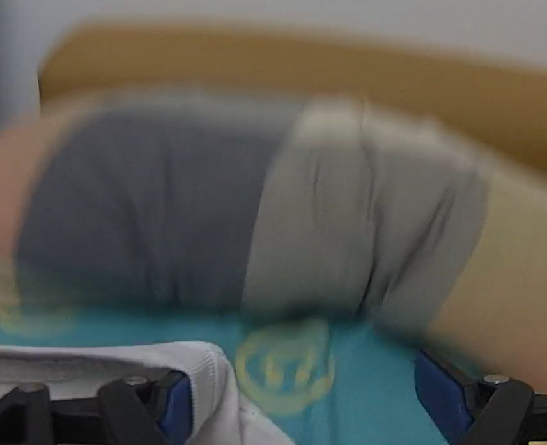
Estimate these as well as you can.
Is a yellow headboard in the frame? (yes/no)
yes
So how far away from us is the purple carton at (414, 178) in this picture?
no purple carton in view
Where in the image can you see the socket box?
not in frame
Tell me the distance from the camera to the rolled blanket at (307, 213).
0.307 m
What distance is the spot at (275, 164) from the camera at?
0.313 m
